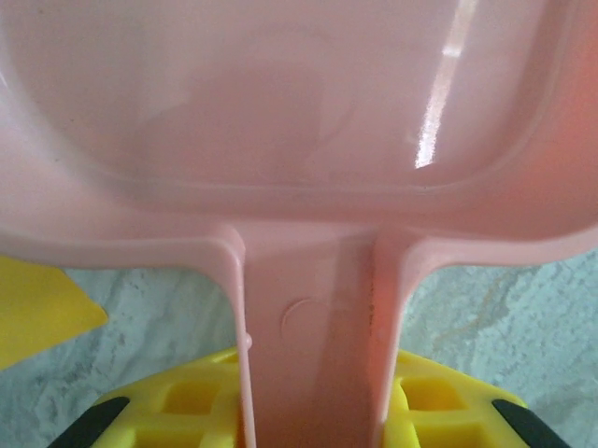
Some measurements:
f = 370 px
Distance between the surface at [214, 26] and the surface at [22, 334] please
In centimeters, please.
8.4 centimeters
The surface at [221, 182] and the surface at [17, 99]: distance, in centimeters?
Around 4.5 centimeters.
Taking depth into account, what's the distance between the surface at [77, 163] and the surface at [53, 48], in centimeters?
approx 2.4 centimeters
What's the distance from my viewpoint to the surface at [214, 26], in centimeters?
The camera is 7.7 centimeters from the surface at [214, 26].
